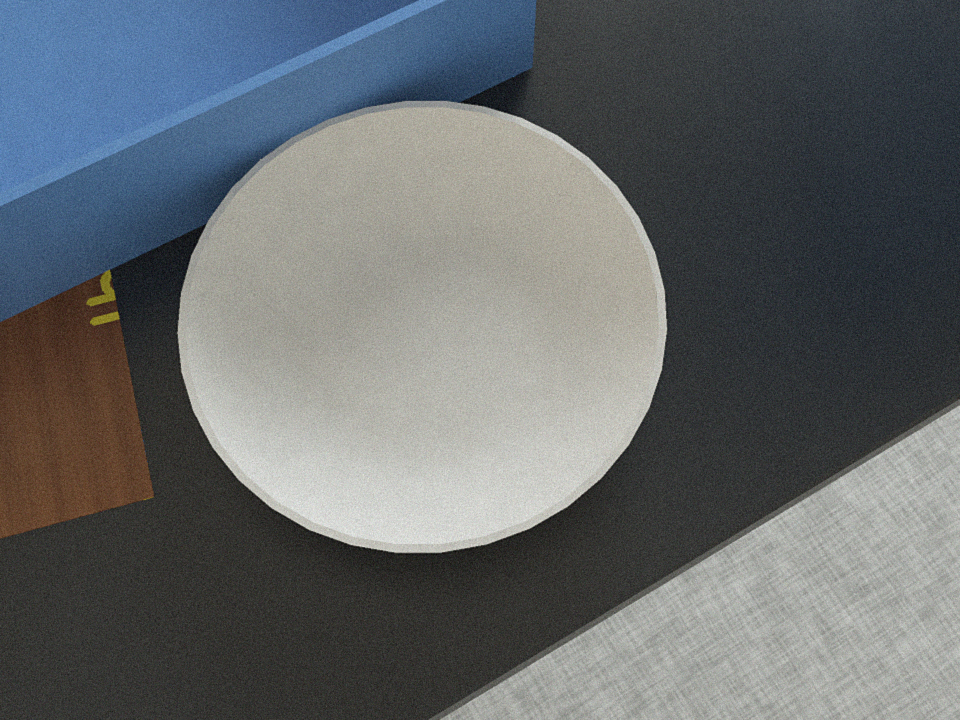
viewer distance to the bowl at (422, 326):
0.506 meters
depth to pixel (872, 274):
0.517 meters
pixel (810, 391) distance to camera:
0.499 meters
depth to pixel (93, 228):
0.488 meters
